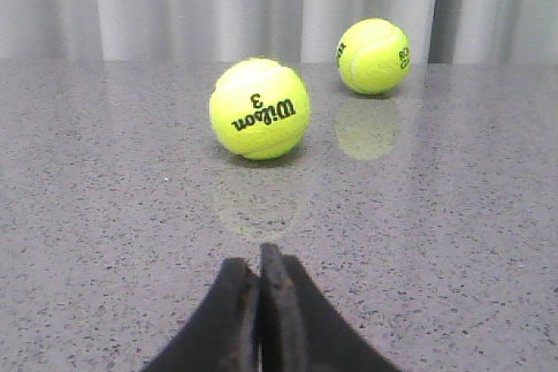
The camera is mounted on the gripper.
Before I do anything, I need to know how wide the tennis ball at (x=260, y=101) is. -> 6.4 cm.
